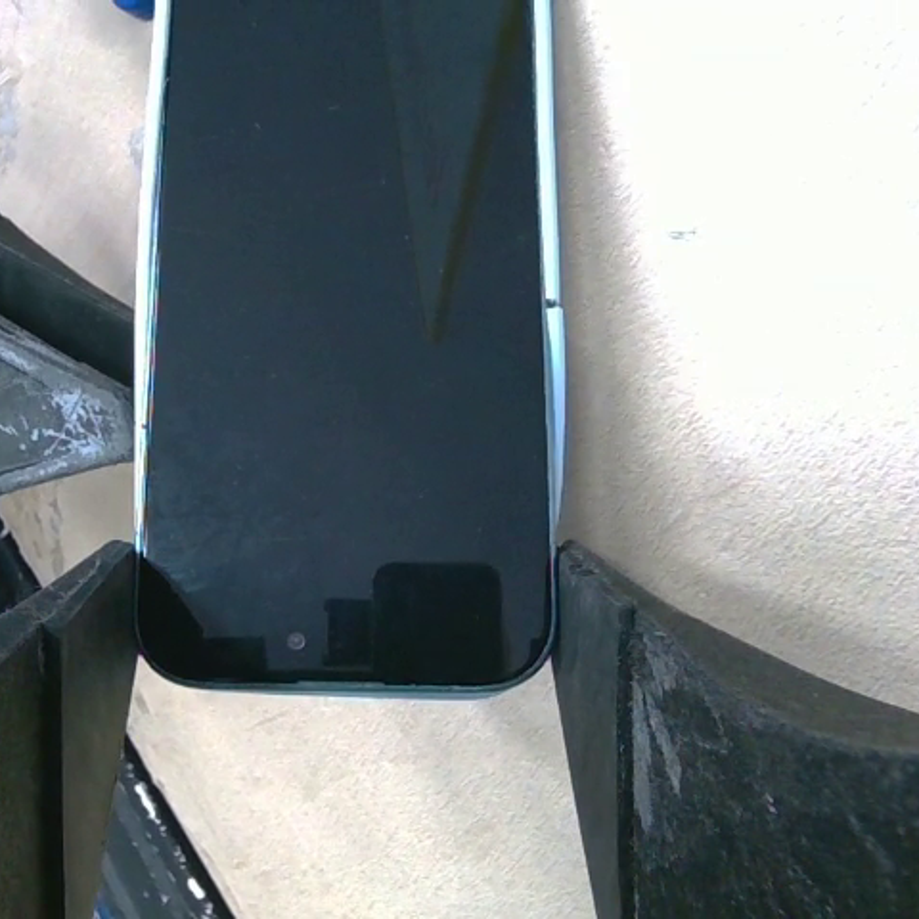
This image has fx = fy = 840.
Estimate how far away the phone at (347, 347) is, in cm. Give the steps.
True span ≈ 7.5 cm
Opposite edges: (136, 347), (561, 347)
Apparent span = 561 − 136 = 425 px
Distance from the camera = focal length × true span / apparent span = 840 × 7.5 / 425 = 14.8 cm
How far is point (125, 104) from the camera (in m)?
0.274
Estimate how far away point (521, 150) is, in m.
0.148
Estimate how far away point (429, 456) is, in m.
0.142
